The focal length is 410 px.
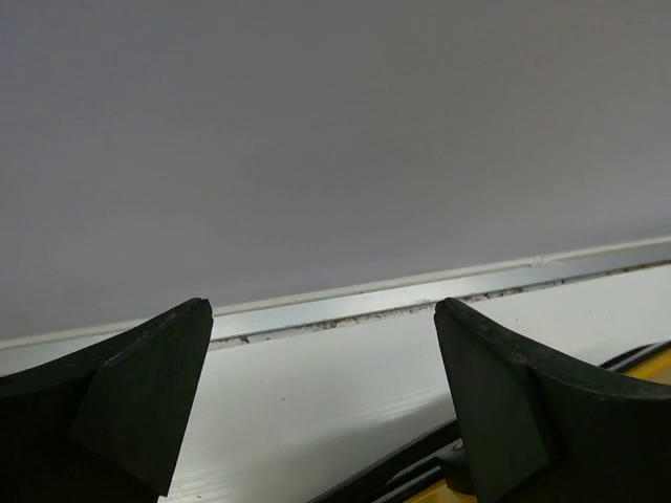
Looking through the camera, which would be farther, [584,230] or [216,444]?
[584,230]

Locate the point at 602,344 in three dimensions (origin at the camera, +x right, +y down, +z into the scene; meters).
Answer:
(0.279, 0.094, 0.425)

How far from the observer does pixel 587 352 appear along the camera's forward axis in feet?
1.369

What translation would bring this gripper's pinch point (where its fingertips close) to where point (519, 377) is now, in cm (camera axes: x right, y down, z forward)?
(4.3, 0.9, -6.8)

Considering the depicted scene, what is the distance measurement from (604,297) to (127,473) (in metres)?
0.499

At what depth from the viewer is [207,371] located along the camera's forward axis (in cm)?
33.0

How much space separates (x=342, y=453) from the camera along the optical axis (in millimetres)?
318

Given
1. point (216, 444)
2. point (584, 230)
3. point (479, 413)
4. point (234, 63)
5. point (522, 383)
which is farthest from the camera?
point (584, 230)

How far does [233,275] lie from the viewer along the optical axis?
1.121ft

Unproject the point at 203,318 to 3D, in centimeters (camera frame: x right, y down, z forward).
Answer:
(-4.7, 2.2, 14.5)

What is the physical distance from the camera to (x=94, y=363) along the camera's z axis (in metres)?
0.087

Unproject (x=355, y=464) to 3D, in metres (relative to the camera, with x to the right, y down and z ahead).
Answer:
(0.016, 0.163, 0.316)

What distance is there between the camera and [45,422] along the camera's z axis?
68mm

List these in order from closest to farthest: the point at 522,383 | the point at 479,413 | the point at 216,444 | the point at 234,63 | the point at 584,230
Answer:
the point at 522,383 < the point at 479,413 < the point at 234,63 < the point at 216,444 < the point at 584,230

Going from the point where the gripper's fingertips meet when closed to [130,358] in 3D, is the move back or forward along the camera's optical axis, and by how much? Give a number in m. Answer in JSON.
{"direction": "back", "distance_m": 0.055}

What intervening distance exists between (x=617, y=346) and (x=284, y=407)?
0.352m

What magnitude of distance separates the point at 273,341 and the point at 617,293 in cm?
38.6

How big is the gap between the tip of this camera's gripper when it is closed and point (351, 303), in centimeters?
23.3

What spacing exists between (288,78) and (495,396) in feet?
0.639

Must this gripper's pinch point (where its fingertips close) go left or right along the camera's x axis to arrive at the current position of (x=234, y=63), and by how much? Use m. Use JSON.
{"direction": "left", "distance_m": 0.047}

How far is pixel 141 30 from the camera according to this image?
191 millimetres

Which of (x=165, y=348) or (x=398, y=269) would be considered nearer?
(x=165, y=348)

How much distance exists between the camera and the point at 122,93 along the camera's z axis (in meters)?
0.210

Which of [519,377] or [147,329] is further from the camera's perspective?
[147,329]

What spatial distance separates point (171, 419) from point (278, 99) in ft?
0.588

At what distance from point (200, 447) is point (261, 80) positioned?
260mm

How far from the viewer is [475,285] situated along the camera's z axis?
0.419m
